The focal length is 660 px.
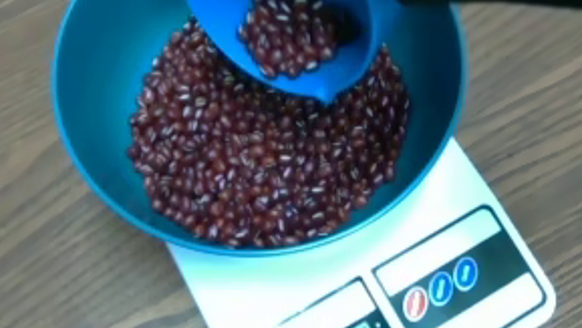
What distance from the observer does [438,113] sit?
0.914ft

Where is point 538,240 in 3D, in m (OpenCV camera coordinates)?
(0.129, 0.040, 0.335)

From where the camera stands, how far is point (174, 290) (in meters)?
0.335

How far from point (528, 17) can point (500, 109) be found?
65 mm

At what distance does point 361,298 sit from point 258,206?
0.069m

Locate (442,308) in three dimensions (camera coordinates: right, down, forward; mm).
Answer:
(72, 69, 308)

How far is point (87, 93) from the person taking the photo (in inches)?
11.26

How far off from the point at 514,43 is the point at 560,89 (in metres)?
0.038

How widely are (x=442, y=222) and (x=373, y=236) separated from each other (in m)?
0.035

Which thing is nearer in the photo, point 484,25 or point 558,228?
point 558,228

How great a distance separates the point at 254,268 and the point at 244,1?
125mm

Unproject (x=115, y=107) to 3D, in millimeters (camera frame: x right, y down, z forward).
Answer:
(-81, -26, 306)

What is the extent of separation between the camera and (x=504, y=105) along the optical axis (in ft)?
1.192

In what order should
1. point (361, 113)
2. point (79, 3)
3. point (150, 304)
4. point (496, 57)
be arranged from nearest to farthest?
point (79, 3)
point (361, 113)
point (150, 304)
point (496, 57)

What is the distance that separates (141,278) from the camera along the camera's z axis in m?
0.338

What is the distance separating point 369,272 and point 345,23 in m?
0.121

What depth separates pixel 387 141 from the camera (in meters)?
0.304

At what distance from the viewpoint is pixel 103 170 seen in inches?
10.78

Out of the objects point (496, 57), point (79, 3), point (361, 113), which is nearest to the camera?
point (79, 3)

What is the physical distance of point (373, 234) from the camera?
31.8cm

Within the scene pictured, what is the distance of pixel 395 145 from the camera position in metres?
0.303

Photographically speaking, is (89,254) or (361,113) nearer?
(361,113)

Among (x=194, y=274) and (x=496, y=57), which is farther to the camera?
(x=496, y=57)
